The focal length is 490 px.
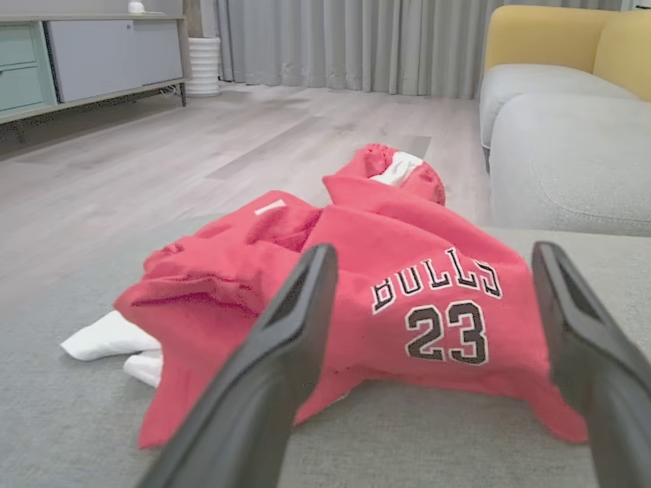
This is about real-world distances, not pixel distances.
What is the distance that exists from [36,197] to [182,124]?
1026 millimetres

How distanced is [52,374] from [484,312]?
0.247 metres

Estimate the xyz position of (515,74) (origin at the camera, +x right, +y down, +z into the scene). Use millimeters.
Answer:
(838, -758, 2028)

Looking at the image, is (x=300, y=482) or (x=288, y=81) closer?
(x=300, y=482)

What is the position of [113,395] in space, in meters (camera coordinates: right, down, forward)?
(-0.108, 0.079, 0.285)

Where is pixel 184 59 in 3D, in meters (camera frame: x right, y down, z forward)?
(-0.772, -1.038, 2.901)

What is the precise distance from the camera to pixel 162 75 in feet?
8.971

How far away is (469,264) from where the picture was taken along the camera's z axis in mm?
214

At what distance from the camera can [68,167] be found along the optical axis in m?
1.926

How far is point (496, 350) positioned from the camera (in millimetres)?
200

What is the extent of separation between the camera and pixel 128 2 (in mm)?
2938

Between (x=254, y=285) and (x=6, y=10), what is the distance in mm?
2633

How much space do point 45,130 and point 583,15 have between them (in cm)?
271.8

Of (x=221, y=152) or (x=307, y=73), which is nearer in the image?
(x=221, y=152)

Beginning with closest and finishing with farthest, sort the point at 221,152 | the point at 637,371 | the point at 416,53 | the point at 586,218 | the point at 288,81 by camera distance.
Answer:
the point at 637,371 → the point at 586,218 → the point at 221,152 → the point at 416,53 → the point at 288,81

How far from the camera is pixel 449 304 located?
0.664 ft

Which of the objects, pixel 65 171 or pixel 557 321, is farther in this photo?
pixel 65 171

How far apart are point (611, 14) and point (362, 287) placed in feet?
9.543

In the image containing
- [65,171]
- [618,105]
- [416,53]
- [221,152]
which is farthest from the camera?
[416,53]

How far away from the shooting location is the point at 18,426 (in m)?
0.274

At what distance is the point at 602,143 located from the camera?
0.804m

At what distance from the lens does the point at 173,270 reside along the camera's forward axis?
8.75 inches

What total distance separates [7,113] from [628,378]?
2255 millimetres
